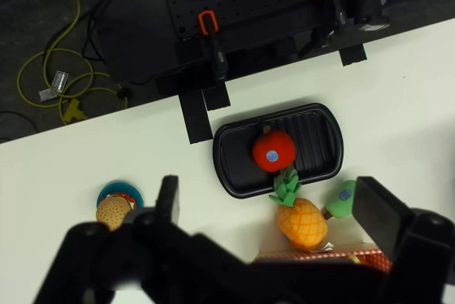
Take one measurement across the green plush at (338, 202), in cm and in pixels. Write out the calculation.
Physical size ~ 6.8 cm
Endpoints: (337, 218), (341, 184)
Apparent size = sqrt((341 - 337)**2 + (218 - 184)**2) = 34 px
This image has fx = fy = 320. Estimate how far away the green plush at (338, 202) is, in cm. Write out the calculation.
Depth = focal length * physical size / apparent size = 320 * 6.8 / 34 = 64.0 cm
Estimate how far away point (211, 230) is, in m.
0.68
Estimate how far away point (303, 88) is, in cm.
66.0
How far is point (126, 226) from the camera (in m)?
0.12
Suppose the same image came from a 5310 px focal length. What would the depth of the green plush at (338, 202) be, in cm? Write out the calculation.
Depth = focal length * physical size / apparent size = 5310 * 6.8 / 34 = 1062.0 cm
